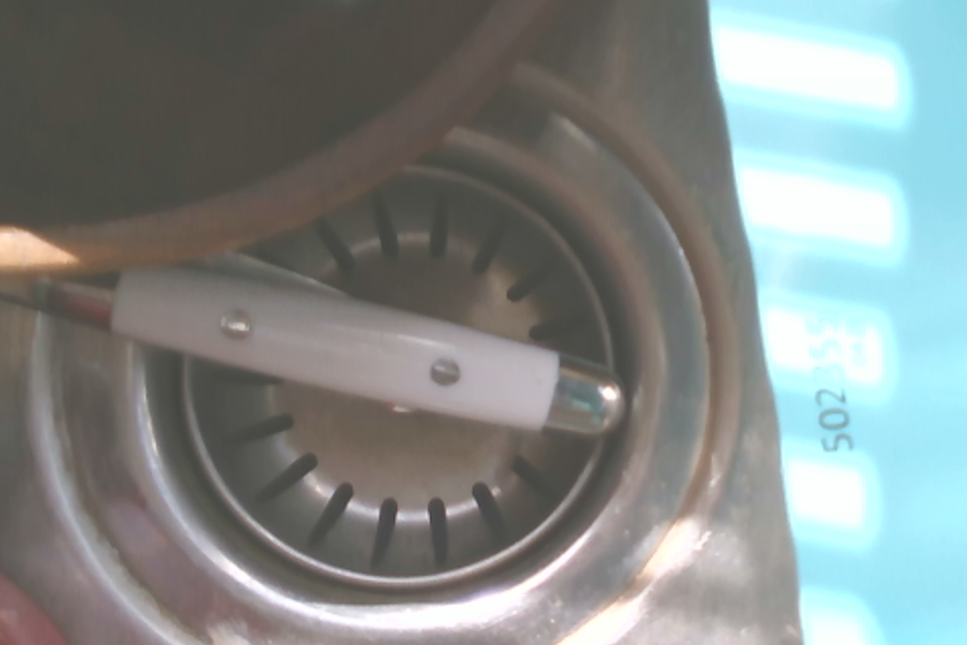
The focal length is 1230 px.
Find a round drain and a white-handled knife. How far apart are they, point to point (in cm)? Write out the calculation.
Round drain: at (394, 433), depth: about 22.1 cm
White-handled knife: at (365, 351), depth: about 20.3 cm
Difference across the image: about 1.5 cm
Depth difference = 22.1 - 20.3 = 1.8 cm
Straight-line distance = sqrt(difference across the image^2 + depth difference^2) = sqrt(1.5^2 + 1.8^2) = 2.3 cm
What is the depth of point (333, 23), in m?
0.185
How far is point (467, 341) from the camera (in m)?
0.206
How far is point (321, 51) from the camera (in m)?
0.185
